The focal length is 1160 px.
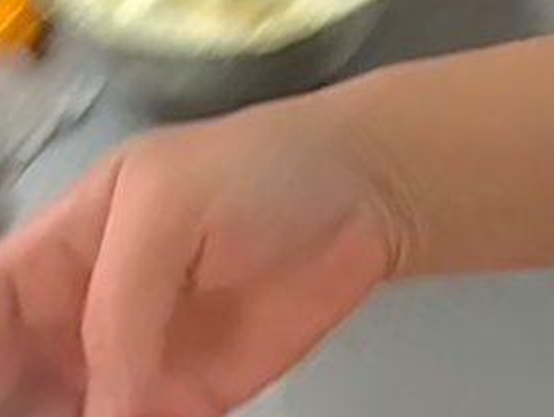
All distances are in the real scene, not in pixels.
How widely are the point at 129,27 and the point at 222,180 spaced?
453 mm

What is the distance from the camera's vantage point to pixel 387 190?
301 millimetres

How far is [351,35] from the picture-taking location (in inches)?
30.77

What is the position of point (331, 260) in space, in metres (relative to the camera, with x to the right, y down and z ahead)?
(0.014, 0.013, 0.301)

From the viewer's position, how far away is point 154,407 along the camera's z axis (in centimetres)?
29.6

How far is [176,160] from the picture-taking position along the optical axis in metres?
0.27

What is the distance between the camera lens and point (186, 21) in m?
0.69

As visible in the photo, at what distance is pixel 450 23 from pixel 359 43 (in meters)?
0.06

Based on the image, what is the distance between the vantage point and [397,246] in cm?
30.8

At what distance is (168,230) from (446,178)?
84 mm

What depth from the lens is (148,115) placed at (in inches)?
31.49

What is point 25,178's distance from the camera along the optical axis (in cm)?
77.8

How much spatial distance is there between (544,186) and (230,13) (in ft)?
1.32

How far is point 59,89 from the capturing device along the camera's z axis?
2.597 feet

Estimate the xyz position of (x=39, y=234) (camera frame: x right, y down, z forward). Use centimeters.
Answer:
(-5.6, 0.6, 27.8)

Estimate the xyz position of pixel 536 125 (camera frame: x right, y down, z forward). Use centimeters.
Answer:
(7.3, -2.3, 32.1)

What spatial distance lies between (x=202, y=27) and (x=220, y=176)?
43.5 centimetres
